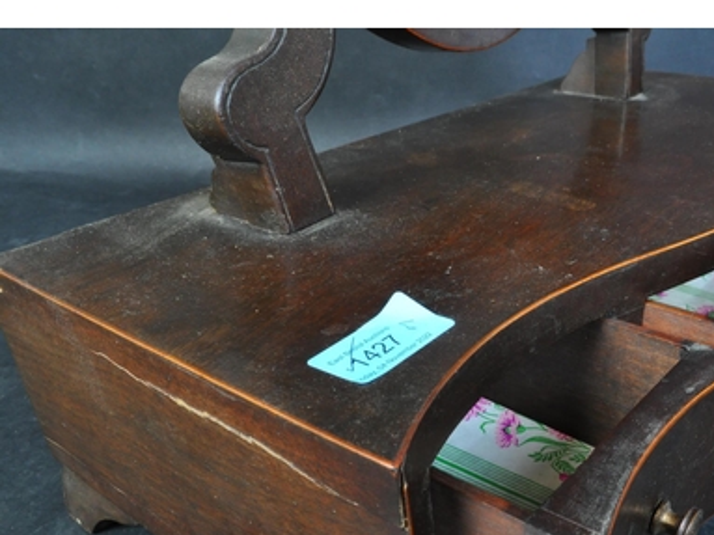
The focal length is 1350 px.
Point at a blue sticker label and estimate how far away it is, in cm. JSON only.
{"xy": [383, 342], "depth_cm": 48.7}
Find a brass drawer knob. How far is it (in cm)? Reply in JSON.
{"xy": [677, 524], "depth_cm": 48.6}
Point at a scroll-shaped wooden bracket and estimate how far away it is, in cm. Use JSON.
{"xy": [263, 125], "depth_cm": 55.5}
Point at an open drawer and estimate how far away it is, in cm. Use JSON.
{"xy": [599, 507], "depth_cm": 44.6}
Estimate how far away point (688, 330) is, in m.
0.549
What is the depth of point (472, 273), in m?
0.535
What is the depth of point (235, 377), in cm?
47.4
